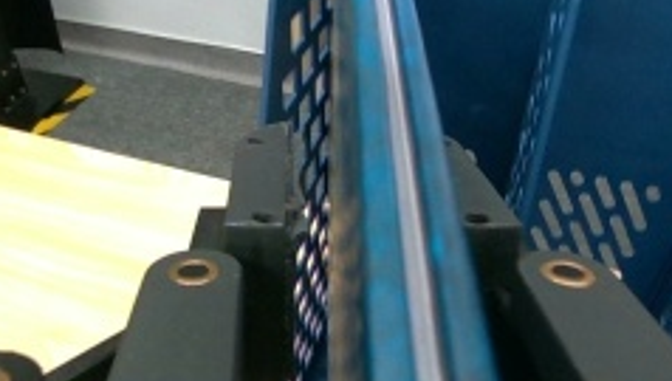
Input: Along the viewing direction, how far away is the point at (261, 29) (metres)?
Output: 1.597 m
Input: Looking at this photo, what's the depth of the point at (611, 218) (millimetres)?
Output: 305 mm
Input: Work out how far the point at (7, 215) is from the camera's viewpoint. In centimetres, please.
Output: 45.4 cm
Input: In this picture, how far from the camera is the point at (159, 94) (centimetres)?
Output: 160.3 cm
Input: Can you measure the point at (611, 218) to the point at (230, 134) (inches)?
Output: 49.3 in
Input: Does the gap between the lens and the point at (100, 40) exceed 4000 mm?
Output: no
